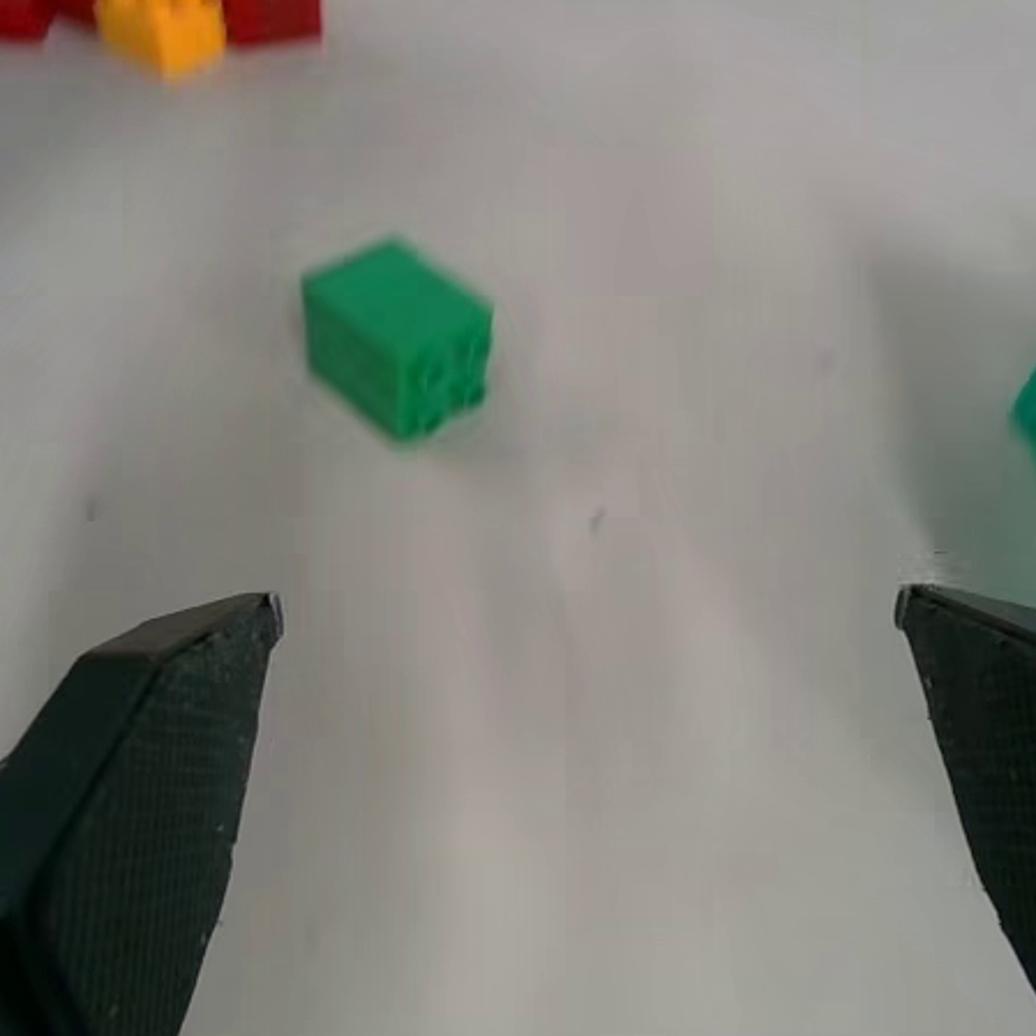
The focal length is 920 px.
- the block width, estimated: 55 millimeters
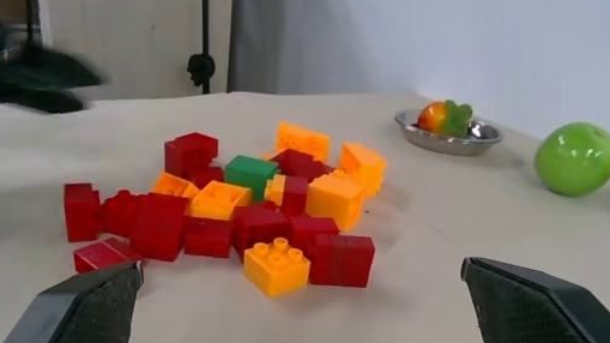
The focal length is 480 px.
- the yellow brick near (275, 268) width, estimated: 39 millimeters
